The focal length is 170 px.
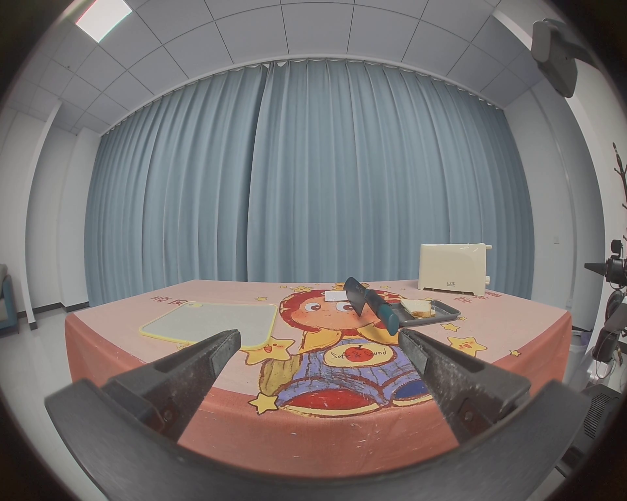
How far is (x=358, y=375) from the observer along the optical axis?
16.9cm

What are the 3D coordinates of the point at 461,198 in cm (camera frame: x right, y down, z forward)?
(129.8, -45.7, 115.2)

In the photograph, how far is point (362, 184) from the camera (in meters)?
1.174

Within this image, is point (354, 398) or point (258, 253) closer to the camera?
point (354, 398)

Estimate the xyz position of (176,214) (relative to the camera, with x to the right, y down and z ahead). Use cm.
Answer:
(-121.1, -31.9, 124.2)

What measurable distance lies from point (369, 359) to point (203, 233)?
143.8 cm

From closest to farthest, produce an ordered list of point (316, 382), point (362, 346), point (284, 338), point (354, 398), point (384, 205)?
point (354, 398) < point (316, 382) < point (362, 346) < point (284, 338) < point (384, 205)

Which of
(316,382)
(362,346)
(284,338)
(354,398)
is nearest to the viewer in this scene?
(354,398)

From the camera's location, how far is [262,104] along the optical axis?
1162mm

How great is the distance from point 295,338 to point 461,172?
1835 millimetres

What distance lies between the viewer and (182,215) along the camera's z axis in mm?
1232

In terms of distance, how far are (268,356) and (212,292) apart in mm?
419

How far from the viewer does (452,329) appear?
23.9 centimetres

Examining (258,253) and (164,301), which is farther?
(258,253)

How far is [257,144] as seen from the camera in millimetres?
1161

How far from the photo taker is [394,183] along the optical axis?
1.176 metres

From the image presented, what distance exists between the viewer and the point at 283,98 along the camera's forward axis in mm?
1165

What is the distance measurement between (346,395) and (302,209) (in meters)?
1.152

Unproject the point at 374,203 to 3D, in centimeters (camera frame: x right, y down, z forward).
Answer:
(44.9, -34.3, 118.4)

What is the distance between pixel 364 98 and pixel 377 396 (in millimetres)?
1889

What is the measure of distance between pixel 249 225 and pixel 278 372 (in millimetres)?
1124

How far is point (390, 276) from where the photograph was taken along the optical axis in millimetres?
1174

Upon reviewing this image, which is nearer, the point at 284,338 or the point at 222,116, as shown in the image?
the point at 284,338
